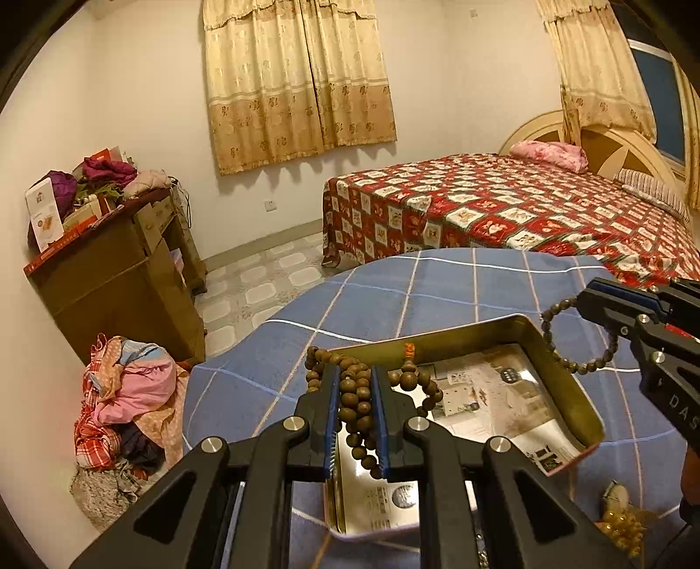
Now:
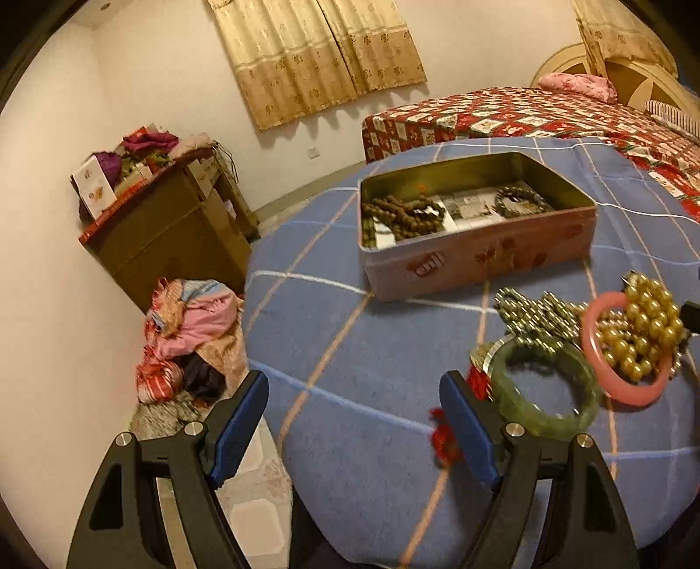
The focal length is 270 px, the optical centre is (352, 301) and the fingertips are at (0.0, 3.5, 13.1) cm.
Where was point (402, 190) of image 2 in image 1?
[370, 353]
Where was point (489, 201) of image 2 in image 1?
[477, 381]
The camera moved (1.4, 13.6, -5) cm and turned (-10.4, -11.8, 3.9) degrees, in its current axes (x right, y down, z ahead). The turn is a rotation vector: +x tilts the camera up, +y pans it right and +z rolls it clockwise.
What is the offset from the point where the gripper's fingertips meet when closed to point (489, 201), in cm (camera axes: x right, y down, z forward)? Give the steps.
Same point in image 1: (477, 381)
Lens distortion: too large to triangulate
Estimated depth ≈ 25.6 cm
Right of the camera ≈ 15.1 cm
Down from the camera ≈ -11.1 cm
From the fingertips = (right, down, depth) − fingertips = (15.1, -11.1, 25.6) − (0.0, 3.5, 13.1) = (15.1, -14.6, 12.5) cm
If I closed now, would that point be between the fingertips? no
